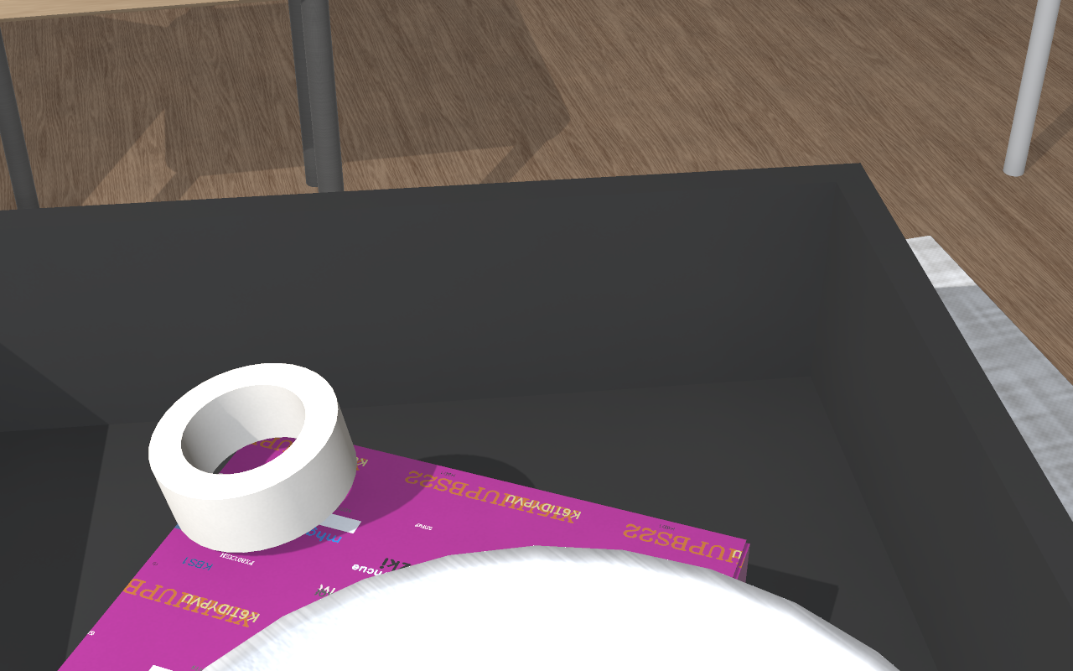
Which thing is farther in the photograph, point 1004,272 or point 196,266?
point 1004,272

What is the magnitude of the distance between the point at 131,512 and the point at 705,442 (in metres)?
0.17

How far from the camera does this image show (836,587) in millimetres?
411

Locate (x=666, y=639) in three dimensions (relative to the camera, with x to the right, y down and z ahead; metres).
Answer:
(0.023, 0.053, 0.264)

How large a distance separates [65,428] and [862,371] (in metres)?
0.24

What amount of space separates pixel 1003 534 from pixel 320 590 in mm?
160

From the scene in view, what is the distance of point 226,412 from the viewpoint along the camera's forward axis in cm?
39.3

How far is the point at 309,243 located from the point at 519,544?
117 millimetres

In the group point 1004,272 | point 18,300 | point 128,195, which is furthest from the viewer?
point 128,195

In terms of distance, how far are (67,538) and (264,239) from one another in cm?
10.1

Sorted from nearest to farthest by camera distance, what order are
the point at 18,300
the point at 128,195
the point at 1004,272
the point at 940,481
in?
the point at 940,481, the point at 18,300, the point at 1004,272, the point at 128,195

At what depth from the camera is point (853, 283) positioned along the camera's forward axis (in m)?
0.44

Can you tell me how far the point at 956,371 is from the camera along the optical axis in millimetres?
371

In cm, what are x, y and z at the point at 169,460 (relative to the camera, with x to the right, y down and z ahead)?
(-9.1, 3.1, 37.4)

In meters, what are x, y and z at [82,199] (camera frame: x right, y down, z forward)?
(-0.610, -0.183, 2.031)

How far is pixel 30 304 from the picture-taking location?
1.445 feet

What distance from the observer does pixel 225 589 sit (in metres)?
0.36

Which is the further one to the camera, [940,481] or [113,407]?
[113,407]

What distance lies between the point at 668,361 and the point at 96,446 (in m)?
0.18

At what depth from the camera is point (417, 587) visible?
26.8 cm

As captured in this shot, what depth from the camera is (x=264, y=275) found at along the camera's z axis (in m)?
0.44

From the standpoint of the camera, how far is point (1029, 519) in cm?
32.8

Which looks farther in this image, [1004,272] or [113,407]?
[1004,272]
